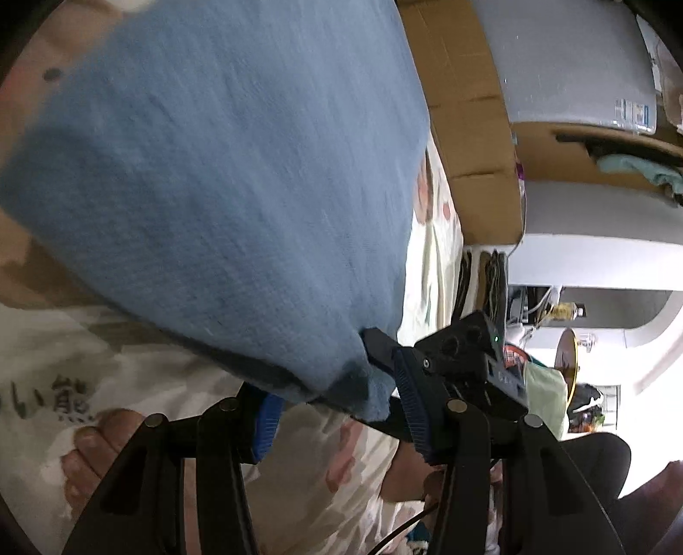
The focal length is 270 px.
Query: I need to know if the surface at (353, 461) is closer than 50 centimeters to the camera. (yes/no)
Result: Yes
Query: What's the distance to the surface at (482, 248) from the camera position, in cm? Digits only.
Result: 76.9
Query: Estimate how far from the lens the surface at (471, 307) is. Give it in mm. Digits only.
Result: 644
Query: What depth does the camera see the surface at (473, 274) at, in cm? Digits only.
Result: 69.9
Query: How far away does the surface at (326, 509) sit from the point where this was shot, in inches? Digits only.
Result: 7.9
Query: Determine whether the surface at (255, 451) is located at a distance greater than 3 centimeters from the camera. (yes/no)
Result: Yes
